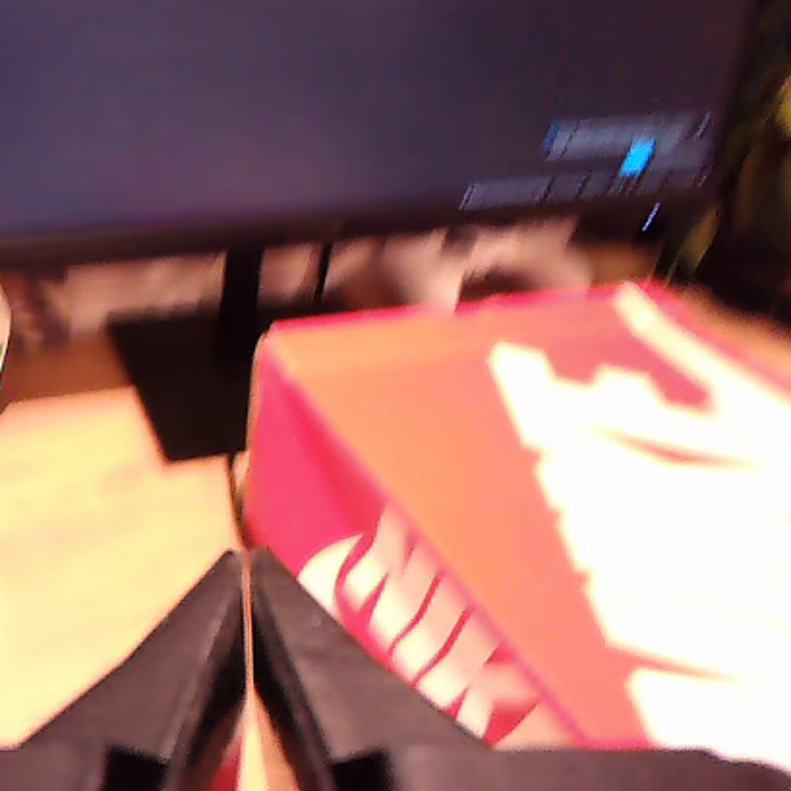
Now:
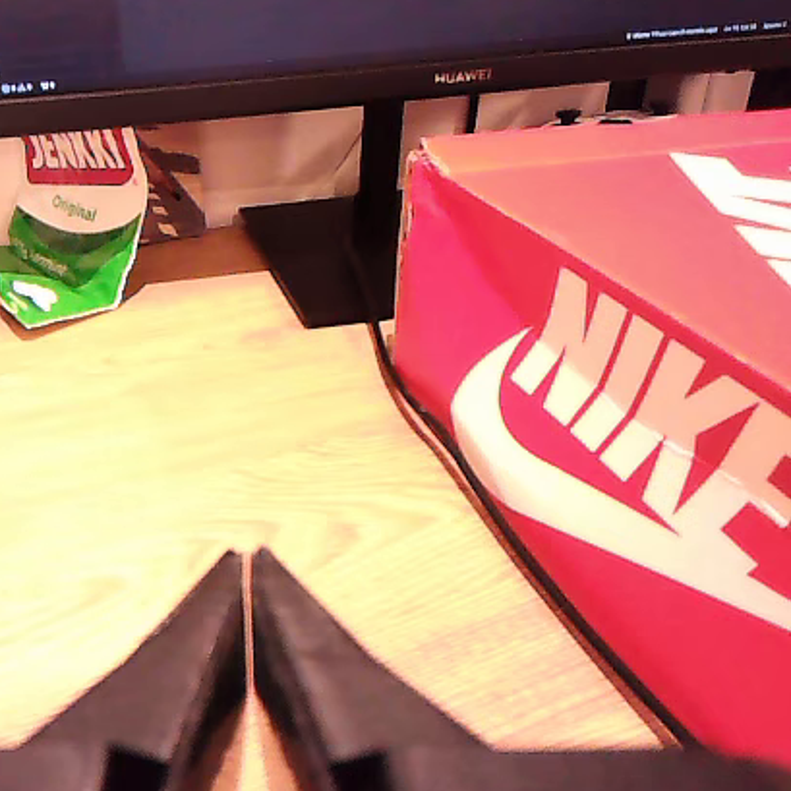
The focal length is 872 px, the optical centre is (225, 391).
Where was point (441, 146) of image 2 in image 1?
[286, 336]
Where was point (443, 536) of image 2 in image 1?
hidden
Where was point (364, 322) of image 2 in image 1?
[222, 455]
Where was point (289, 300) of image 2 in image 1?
[150, 428]
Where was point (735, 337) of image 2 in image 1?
[523, 623]
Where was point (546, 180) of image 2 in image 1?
[380, 384]
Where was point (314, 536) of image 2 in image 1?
hidden
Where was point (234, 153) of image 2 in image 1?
hidden
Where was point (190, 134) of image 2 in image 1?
hidden
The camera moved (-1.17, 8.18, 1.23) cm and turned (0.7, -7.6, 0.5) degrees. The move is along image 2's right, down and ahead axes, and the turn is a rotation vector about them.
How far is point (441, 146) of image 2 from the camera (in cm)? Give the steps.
In image 1: (286, 336)
Lens distortion: small
With the camera's turn undone = (286, 336) rotated by (-0.7, 7.6, -0.5) degrees = (403, 345)
Parallax in y = 345 − 146 = 199 px
Pixels from centre = 345 − 391 = -46 px
Depth = (focal length × move down − pixels from centre × move ahead) / parallax = (872 × 8.18 − (-46) × 1.23) / 199 = (7132.96 − (-56.58)) / 199 = 7189.54 / 199 = 36.1 cm
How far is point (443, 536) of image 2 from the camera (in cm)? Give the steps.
In image 1: hidden, so can't triangulate
Depth ≈ 32.6 cm
